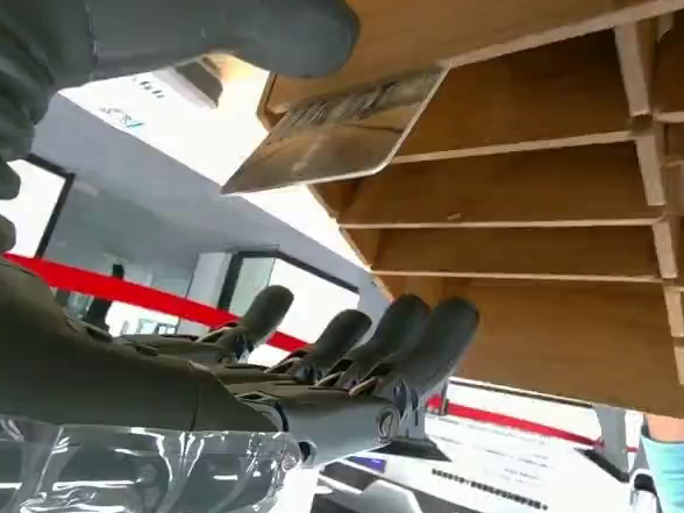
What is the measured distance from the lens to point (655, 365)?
17.8cm

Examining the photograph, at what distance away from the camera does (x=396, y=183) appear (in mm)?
185

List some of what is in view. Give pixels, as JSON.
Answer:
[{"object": "card", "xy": [337, 134]}]

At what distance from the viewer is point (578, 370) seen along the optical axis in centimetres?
19.4

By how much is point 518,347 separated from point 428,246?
0.06m

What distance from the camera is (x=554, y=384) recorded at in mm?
196

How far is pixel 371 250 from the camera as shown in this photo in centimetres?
20.2

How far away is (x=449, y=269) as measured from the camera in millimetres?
181

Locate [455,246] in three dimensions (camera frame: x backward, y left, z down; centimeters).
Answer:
(-18.5, -4.2, -0.4)

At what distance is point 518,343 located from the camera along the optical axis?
214 millimetres

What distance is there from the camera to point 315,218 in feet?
1.64

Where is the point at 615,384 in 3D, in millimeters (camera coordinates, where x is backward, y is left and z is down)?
(-183, -102, 48)
